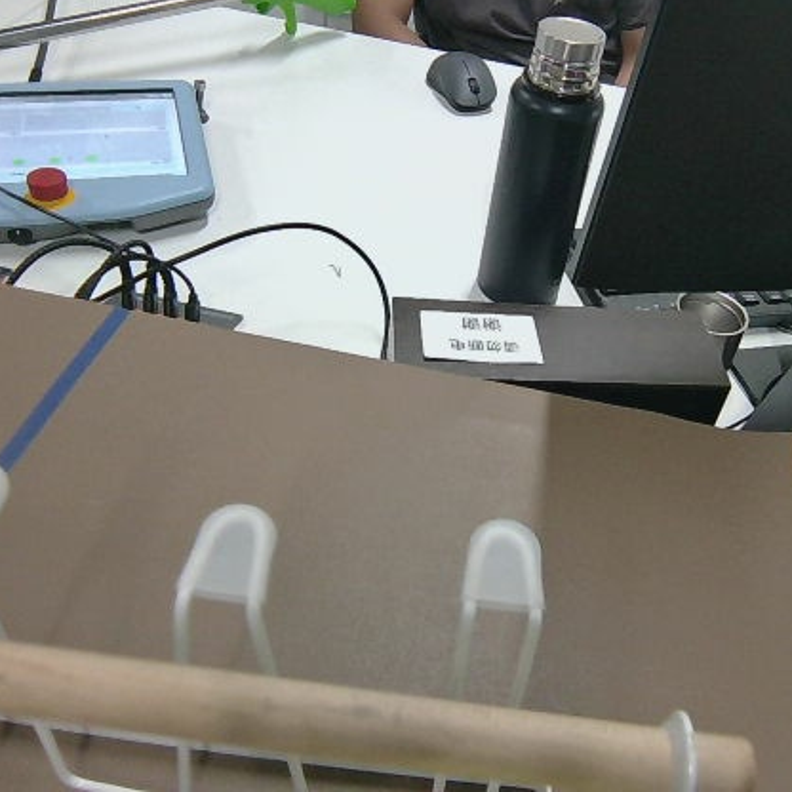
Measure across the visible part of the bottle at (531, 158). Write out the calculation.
Actual size ~ 6.5 cm
Opposite edges: (500, 151), (585, 172)
Size in pixels = sqrt((585 - 500)**2 + (172 - 151)**2) = 88 px
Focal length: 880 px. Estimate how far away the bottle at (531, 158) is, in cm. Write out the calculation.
Depth = focal length * actual size / size in pixels = 880 * 6.5 / 88 = 65.0 cm
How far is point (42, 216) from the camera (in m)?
0.676
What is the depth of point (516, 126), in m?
0.639
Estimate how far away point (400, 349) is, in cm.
57.2
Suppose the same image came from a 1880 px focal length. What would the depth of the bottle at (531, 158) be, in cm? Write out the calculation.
Depth = focal length * actual size / size in pixels = 1880 * 6.5 / 88 = 138.9 cm
